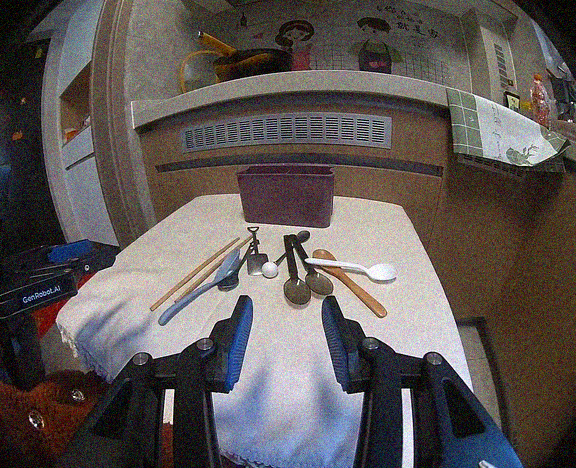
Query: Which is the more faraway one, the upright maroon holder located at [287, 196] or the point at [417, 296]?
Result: upright maroon holder located at [287, 196]
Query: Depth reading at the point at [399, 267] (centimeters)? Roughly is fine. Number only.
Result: 30
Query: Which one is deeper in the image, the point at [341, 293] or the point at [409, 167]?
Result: point at [409, 167]
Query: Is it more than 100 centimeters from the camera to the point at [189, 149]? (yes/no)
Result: no
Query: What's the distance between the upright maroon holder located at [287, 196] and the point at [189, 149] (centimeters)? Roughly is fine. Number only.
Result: 40
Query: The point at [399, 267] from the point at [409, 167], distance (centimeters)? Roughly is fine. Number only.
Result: 32
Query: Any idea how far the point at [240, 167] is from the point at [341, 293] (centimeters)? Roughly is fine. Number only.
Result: 47
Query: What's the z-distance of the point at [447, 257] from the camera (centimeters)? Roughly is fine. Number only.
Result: 55
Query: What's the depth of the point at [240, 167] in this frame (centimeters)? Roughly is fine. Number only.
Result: 59
